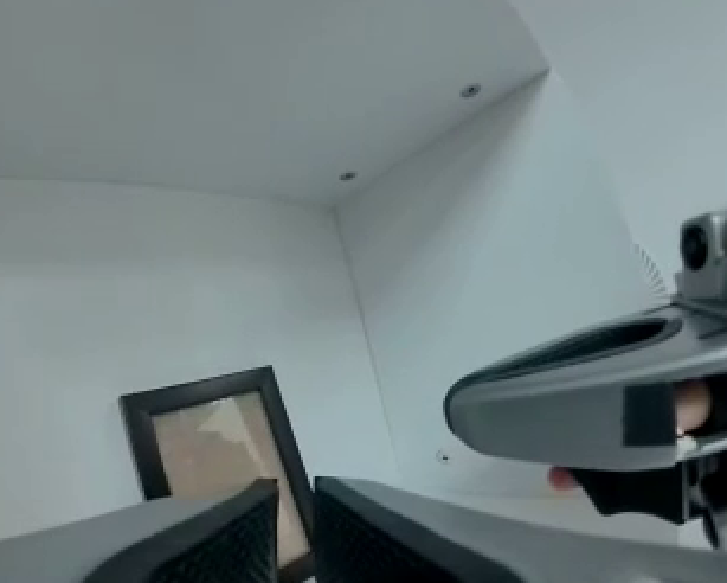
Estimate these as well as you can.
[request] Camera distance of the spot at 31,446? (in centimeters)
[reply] about 13.9cm
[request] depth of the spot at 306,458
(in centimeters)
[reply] about 26.9cm
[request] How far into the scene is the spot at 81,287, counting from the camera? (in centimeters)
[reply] about 18.5cm
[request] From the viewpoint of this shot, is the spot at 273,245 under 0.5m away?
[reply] yes
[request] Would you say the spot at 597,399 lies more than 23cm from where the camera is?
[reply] no
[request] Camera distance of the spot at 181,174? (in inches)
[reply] about 9.3in
